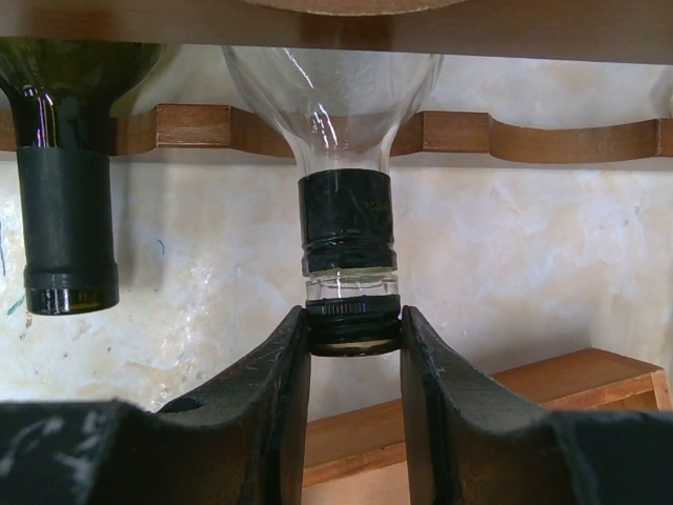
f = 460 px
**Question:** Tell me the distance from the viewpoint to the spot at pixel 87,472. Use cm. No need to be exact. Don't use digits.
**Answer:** four centimetres

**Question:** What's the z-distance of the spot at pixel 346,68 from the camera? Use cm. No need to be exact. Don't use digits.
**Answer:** twelve centimetres

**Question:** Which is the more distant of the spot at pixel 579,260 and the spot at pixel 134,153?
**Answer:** the spot at pixel 579,260

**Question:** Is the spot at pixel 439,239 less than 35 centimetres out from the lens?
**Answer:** yes

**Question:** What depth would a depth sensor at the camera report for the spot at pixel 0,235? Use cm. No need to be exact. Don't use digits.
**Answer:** twenty centimetres

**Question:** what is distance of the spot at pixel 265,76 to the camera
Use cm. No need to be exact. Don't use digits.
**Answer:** twelve centimetres

